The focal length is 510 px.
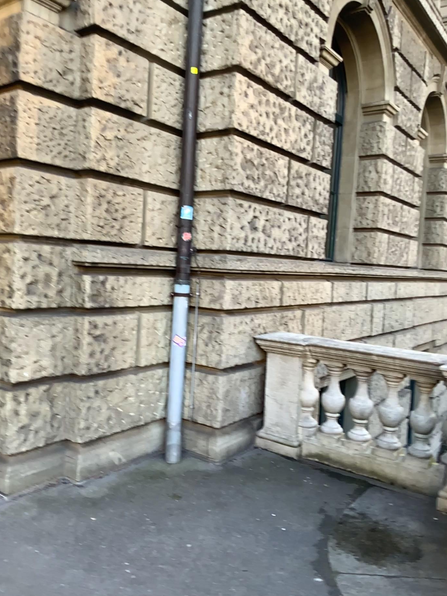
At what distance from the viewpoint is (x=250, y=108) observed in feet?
14.9

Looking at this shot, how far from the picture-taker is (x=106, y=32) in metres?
3.76

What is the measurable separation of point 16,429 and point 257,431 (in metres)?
2.21

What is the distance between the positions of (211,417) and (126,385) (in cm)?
80

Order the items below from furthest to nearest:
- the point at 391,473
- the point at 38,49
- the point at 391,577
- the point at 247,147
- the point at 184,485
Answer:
the point at 247,147 → the point at 391,473 → the point at 184,485 → the point at 38,49 → the point at 391,577

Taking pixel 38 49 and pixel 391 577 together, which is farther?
pixel 38 49

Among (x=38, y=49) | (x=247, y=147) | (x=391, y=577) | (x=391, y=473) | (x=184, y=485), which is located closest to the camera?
(x=391, y=577)

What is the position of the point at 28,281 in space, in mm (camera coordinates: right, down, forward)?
(-1372, -119, 3608)

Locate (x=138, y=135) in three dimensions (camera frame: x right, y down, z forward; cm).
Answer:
(-68, -130, 406)

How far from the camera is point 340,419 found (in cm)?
451

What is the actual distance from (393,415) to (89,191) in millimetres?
2991

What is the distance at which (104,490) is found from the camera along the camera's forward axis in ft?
12.2

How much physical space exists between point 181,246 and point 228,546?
2.42 meters

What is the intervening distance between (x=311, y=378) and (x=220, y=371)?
2.69ft

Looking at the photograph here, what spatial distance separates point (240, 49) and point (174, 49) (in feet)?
1.88

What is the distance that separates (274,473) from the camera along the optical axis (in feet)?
13.8

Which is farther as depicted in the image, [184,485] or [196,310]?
[196,310]

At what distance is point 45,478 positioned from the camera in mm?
3800

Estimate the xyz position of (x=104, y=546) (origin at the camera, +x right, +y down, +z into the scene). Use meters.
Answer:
(-0.69, 1.44, 3.00)

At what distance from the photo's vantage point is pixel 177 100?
429cm

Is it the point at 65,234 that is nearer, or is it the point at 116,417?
the point at 65,234

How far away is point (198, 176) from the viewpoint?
14.3 ft

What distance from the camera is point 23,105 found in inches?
137
